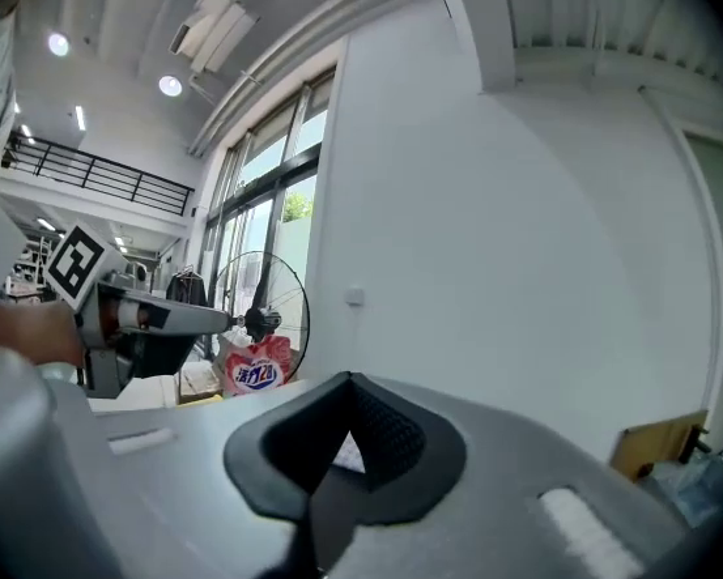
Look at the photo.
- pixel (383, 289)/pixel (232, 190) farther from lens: pixel (232, 190)
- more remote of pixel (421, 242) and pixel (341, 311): pixel (341, 311)
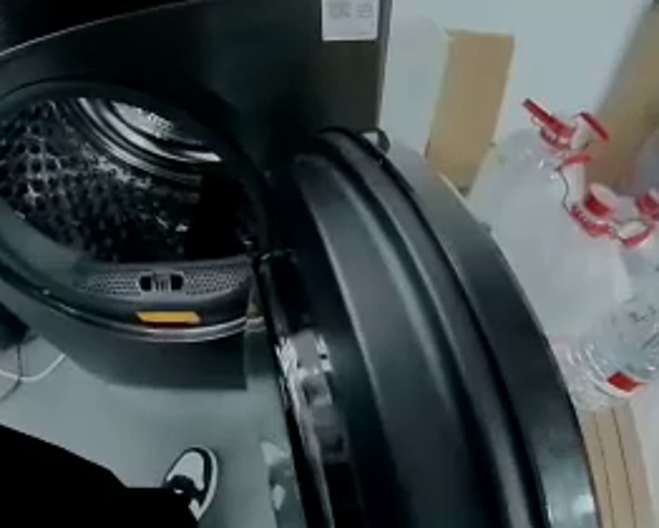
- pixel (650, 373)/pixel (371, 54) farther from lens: pixel (650, 373)
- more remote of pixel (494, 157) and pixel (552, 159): pixel (494, 157)
